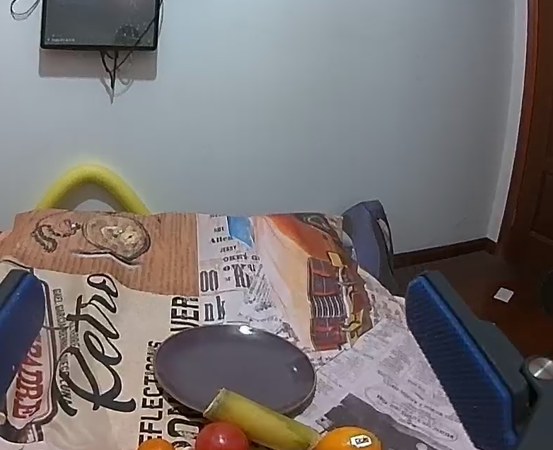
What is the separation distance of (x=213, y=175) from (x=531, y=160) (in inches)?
64.87

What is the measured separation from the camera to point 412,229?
6.828 ft

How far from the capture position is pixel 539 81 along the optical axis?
1.871 meters

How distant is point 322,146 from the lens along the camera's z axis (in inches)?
67.62

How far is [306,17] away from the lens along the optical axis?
1.501 metres

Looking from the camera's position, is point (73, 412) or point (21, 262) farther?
point (21, 262)

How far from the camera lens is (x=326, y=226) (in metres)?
0.933

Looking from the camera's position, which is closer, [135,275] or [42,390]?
[42,390]

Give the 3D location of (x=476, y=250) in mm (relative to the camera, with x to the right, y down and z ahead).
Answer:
(1152, 181, 2333)

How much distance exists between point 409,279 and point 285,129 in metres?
0.954

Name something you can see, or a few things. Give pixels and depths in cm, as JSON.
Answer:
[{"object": "printed cloth", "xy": [112, 330], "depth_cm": 55.0}]

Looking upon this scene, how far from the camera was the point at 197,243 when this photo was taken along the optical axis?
2.653 ft

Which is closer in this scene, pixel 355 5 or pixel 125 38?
pixel 125 38

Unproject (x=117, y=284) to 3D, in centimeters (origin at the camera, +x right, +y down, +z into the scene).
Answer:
(-24.0, 9.8, 63.5)

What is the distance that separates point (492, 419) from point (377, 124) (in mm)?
1806

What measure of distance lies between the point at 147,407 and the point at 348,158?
4.912 ft

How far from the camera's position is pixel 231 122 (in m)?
1.541

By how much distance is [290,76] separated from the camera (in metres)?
1.563
